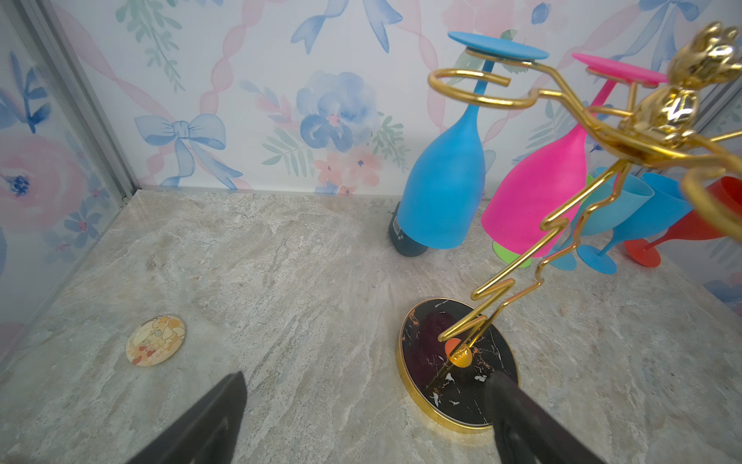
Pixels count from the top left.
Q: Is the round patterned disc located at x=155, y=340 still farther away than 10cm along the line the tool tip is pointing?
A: yep
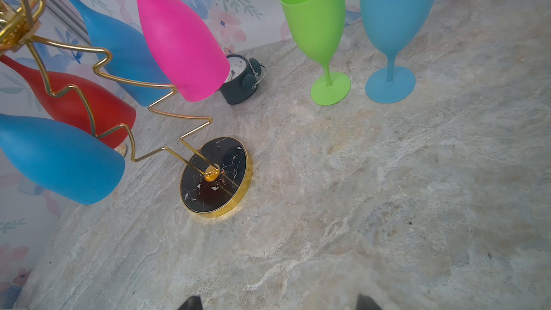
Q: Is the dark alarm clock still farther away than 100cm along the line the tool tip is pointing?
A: nope
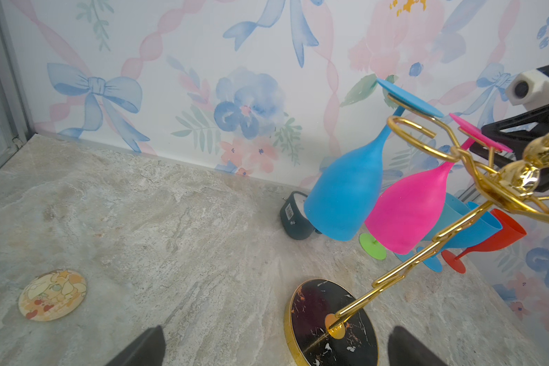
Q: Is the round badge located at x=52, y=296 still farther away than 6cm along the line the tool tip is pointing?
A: yep
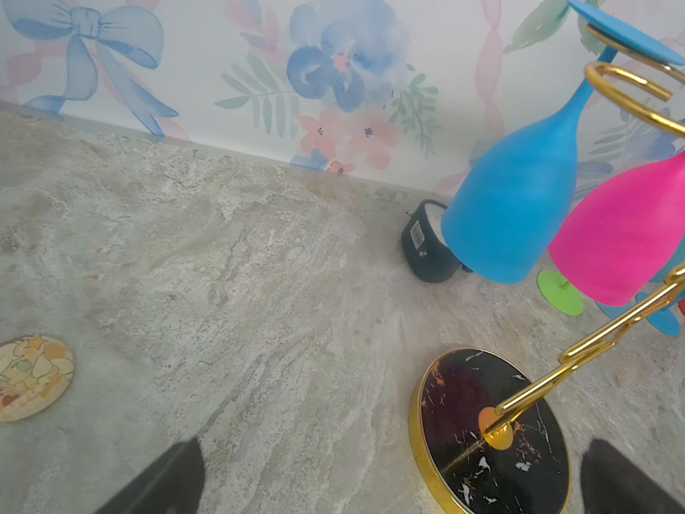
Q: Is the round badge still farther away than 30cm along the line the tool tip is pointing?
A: nope
